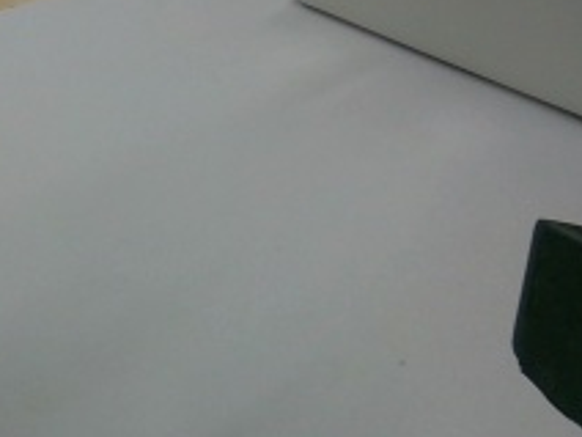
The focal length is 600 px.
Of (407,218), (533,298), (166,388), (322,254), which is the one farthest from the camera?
(407,218)

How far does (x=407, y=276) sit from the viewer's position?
0.888 feet

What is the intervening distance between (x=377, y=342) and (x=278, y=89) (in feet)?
0.610

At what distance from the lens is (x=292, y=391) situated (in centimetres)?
21.8

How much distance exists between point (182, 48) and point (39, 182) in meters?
0.161

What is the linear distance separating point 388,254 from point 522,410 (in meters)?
0.080

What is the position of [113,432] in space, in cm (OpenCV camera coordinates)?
(-5.9, 7.1, 19.2)

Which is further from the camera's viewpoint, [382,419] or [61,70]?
[61,70]

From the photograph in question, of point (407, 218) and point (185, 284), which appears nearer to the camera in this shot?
point (185, 284)

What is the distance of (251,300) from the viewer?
24.4cm

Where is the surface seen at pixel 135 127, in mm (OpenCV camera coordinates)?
(-85, -50, 318)

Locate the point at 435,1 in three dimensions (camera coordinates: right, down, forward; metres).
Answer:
(0.089, -0.137, 0.394)

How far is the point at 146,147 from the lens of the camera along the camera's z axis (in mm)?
307

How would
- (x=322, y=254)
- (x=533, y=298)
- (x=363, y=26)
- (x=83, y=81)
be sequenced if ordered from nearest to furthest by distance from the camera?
(x=533, y=298) → (x=322, y=254) → (x=83, y=81) → (x=363, y=26)

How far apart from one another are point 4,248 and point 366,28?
299mm

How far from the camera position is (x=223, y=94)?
35.7cm

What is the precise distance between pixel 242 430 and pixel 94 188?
13.7 centimetres

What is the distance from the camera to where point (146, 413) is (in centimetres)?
19.9

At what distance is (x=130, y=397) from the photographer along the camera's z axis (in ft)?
0.664

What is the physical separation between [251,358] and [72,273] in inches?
3.20

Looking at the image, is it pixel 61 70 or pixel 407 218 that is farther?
pixel 61 70

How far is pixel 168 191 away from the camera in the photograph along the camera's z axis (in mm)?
285

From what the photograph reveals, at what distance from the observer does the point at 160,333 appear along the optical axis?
22.4 cm
